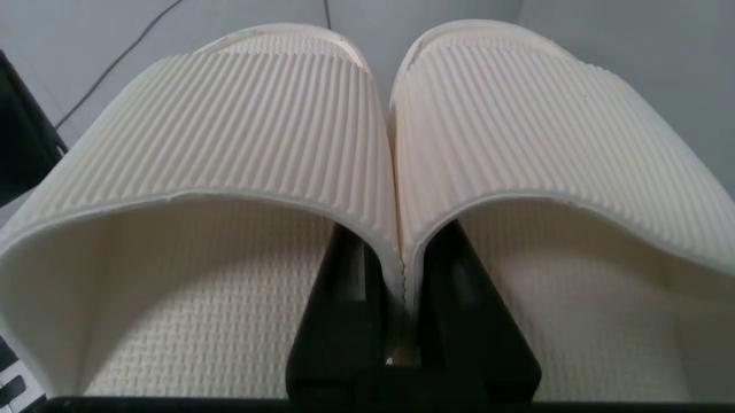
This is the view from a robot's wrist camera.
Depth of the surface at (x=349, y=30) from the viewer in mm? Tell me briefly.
About 493 mm from the camera.

